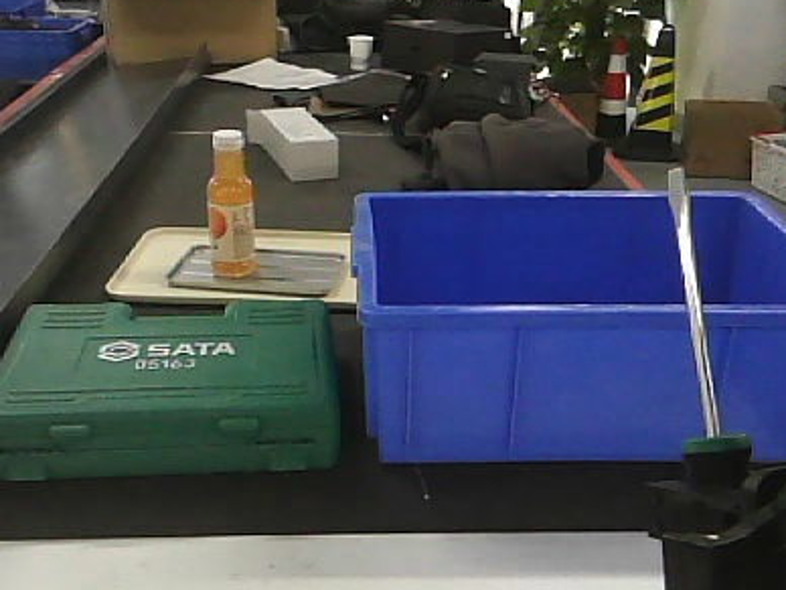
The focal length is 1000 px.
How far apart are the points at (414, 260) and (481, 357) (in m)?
0.325
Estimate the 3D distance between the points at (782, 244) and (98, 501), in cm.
76.2
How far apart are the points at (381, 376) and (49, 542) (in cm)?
35.0
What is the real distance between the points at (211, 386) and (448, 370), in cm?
23.5
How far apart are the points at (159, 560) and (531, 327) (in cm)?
39.9
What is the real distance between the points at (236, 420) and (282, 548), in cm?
12.7
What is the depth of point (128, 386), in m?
0.971
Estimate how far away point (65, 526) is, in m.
0.941
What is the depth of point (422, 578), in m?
0.892
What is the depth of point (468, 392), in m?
0.931
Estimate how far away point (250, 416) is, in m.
0.936
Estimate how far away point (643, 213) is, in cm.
119.2
